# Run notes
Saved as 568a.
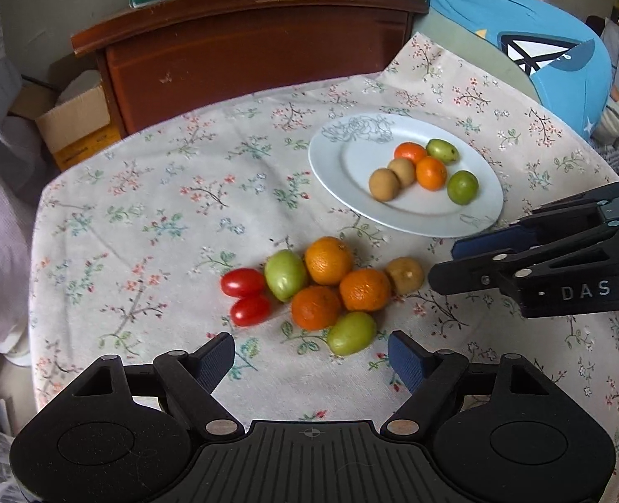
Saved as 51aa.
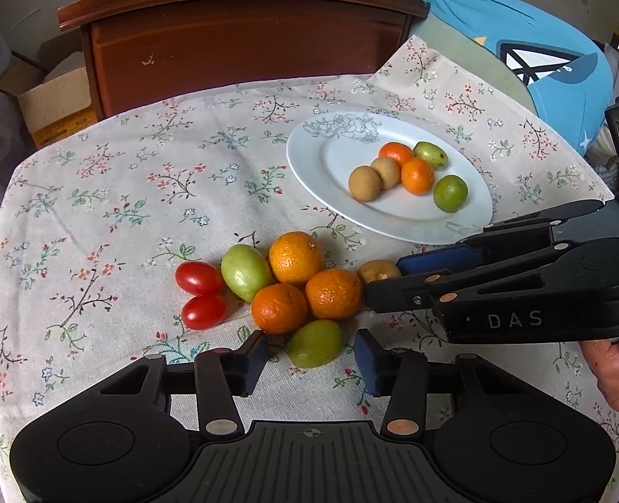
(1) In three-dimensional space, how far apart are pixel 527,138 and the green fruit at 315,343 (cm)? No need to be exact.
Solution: 36 centimeters
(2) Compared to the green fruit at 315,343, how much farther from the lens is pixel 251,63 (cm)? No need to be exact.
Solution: 19 centimeters
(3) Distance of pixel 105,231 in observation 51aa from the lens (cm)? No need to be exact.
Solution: 20 centimeters
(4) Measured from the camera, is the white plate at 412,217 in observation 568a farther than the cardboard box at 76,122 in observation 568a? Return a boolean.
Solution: false
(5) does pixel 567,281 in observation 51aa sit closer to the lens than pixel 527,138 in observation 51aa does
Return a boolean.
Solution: true
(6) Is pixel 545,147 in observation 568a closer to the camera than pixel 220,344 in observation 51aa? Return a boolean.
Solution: false
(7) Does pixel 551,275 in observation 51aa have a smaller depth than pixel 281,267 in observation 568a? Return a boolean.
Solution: true
